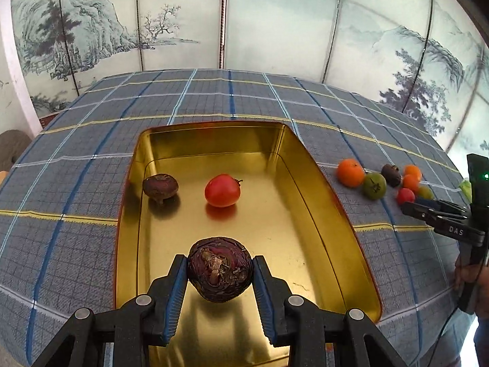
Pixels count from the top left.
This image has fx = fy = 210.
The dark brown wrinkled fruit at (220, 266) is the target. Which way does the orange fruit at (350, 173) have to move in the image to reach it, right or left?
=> left
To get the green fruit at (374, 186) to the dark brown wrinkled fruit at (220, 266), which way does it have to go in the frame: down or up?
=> down
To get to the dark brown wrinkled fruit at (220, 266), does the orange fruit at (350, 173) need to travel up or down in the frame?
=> down
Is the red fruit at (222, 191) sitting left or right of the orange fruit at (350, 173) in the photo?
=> left
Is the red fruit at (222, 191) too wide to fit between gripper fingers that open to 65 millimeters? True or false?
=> false
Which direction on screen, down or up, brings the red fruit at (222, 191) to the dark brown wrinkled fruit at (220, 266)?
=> down
